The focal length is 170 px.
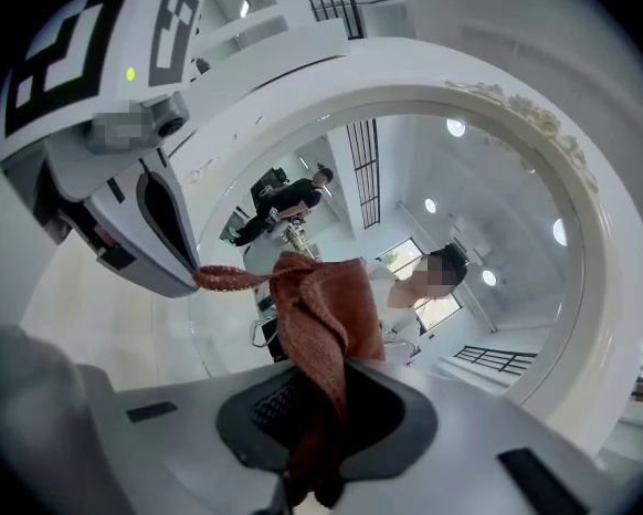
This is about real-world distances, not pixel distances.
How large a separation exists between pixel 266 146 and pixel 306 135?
7.6 cm

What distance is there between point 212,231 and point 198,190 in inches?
2.90

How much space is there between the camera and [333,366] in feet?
0.243

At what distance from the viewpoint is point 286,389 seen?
0.066 metres

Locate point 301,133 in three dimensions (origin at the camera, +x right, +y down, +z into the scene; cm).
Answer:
(-4.0, -22.7, 27.0)

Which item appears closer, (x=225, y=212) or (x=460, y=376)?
(x=225, y=212)

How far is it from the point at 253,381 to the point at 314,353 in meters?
0.033

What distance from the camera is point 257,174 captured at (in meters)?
0.279

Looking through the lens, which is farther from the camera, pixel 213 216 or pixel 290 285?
pixel 213 216

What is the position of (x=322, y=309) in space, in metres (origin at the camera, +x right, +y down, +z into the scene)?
(0.000, 0.031, 0.096)

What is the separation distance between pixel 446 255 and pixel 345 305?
0.642m

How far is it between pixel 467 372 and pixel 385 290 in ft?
15.403

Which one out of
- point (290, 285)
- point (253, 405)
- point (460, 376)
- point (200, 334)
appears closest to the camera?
point (253, 405)

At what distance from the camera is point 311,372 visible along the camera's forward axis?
0.225 ft

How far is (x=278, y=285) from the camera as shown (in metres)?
0.107

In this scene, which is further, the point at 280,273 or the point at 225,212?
the point at 225,212

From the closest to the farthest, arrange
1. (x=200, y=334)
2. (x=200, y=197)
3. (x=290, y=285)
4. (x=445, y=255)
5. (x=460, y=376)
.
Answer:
(x=290, y=285), (x=200, y=334), (x=200, y=197), (x=445, y=255), (x=460, y=376)

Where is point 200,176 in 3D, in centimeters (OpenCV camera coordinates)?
(-24.4, -16.7, 28.6)

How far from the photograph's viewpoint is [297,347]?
7.8 cm

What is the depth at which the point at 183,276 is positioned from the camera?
0.328 feet

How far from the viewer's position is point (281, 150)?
27.8 centimetres

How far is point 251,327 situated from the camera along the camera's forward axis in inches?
21.60

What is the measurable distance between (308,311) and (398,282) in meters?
0.656
